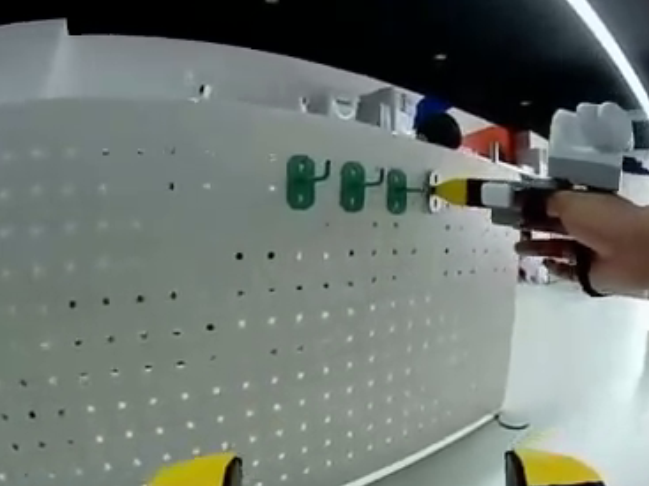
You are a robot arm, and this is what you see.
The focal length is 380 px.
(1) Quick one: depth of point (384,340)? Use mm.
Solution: Maybe 357 mm.
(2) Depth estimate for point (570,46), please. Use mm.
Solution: 2591 mm.
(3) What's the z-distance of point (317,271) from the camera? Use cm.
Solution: 32 cm from the camera.
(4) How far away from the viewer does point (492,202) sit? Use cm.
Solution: 30 cm, roughly.
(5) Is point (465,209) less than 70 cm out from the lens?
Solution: Yes
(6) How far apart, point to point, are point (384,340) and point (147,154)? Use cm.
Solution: Estimated: 27 cm.
